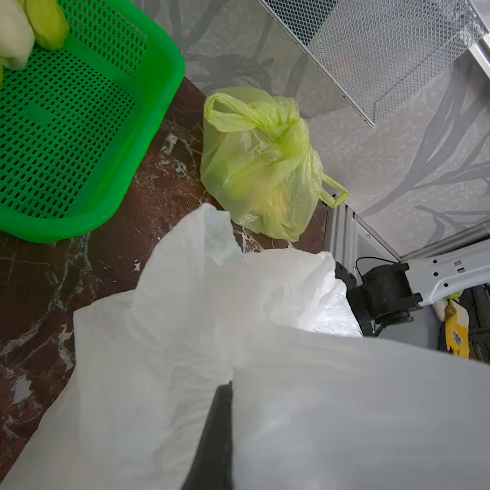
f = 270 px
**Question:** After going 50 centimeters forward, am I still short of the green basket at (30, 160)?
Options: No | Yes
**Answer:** No

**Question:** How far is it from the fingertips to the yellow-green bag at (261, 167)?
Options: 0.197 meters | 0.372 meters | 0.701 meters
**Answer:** 0.372 meters

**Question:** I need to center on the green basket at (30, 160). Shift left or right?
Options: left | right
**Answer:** left

